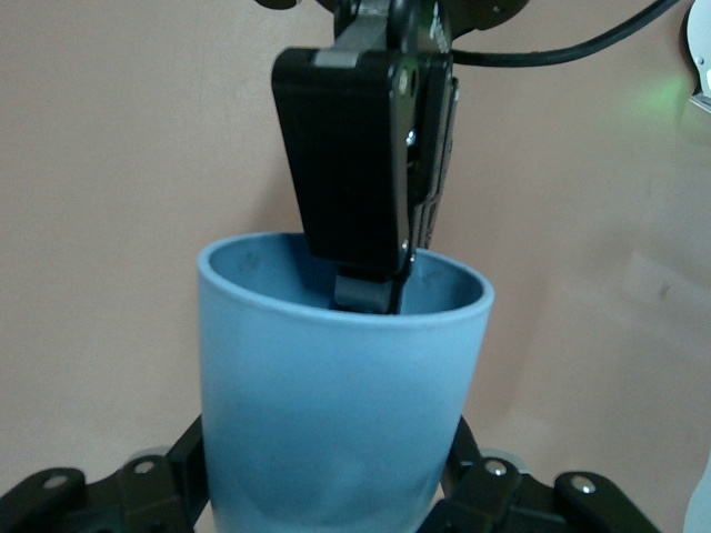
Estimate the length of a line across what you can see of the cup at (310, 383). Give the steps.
Actual size ≈ 7.9 cm
Opposite edges: (201, 383), (469, 383)
Size in the image = 469 − 201 = 268 px
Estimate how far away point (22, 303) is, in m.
0.399
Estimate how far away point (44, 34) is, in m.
0.402
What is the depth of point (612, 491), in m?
0.100
